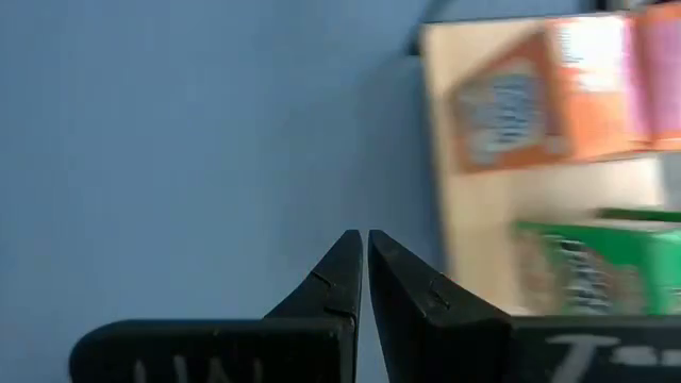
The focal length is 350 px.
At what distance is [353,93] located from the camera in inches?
12.80

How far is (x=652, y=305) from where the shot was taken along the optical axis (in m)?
0.17

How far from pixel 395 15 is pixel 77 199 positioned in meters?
0.34

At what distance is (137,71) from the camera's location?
0.31m

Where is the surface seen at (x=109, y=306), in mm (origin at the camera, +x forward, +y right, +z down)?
(300, -201, 103)

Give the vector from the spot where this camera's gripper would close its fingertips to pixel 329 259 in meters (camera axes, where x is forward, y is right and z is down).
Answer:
(-0.026, -0.013, -0.002)

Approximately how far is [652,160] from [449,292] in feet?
1.12

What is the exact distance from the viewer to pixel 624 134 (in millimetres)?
164

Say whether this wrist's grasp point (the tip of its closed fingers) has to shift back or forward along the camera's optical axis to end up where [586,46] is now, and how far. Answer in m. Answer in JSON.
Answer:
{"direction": "forward", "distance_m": 0.057}

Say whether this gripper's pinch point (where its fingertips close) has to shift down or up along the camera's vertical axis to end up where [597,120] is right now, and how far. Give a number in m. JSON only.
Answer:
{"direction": "up", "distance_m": 0.052}

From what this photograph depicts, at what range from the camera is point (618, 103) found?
0.540 feet

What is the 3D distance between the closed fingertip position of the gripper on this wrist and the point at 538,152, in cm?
13.3

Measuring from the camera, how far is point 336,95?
0.32 m

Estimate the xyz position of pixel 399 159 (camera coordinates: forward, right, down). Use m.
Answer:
(0.326, 0.058, -0.029)

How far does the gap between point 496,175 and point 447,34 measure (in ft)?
0.41

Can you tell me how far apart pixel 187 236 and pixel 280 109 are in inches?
5.61

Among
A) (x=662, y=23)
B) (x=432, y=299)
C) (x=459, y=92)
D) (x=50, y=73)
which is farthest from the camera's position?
(x=50, y=73)

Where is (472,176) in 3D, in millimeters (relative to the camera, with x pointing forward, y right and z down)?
(285, 112, -12)

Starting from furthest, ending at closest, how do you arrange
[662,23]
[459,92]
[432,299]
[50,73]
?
[50,73] → [459,92] → [662,23] → [432,299]

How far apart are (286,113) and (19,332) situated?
298 millimetres

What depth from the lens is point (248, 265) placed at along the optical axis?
0.31 m

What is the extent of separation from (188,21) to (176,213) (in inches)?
6.94

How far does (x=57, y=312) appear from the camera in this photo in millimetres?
297

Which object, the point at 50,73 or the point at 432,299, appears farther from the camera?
the point at 50,73

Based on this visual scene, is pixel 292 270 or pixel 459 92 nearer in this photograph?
pixel 459 92

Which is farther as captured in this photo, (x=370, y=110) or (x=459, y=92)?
(x=370, y=110)

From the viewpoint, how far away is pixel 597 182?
29.3cm
